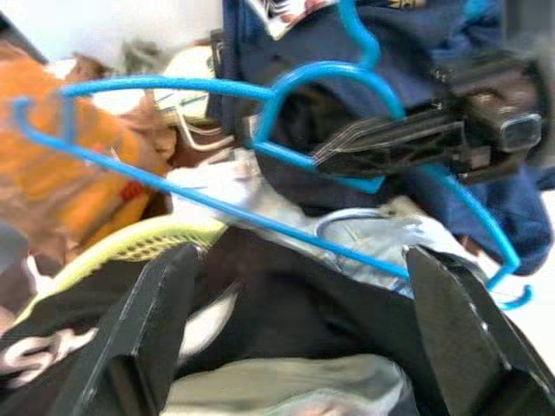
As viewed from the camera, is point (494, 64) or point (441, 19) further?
point (441, 19)

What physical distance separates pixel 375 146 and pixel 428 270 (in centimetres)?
8.2

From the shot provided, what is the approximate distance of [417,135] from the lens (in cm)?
15.8

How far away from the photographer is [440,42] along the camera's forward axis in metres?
0.278

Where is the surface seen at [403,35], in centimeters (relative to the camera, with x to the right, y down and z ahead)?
(10.3, -14.1, 28.8)

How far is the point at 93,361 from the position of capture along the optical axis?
0.212 ft

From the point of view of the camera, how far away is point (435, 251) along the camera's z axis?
0.101 metres

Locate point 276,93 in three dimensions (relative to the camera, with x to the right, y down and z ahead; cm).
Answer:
(-0.1, -5.2, 16.1)

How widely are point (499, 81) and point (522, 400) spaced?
132 millimetres

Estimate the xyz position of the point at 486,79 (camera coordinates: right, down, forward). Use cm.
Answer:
(8.9, -5.5, 15.0)

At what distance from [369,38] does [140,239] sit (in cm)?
29.5

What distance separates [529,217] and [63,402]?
36.5cm

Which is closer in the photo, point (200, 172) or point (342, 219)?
point (342, 219)

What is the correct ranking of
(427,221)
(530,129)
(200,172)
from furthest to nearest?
1. (200,172)
2. (427,221)
3. (530,129)

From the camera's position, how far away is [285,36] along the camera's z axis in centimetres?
35.4

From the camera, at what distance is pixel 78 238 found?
441mm

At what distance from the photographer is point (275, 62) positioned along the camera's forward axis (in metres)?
0.352

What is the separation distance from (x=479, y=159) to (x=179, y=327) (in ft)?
0.473

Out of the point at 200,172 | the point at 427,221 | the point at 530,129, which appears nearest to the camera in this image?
the point at 530,129

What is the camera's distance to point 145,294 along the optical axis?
0.079 m

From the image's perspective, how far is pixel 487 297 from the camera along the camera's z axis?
7.8 cm

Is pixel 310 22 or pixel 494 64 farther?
pixel 310 22

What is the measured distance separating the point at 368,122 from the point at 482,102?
0.050 m
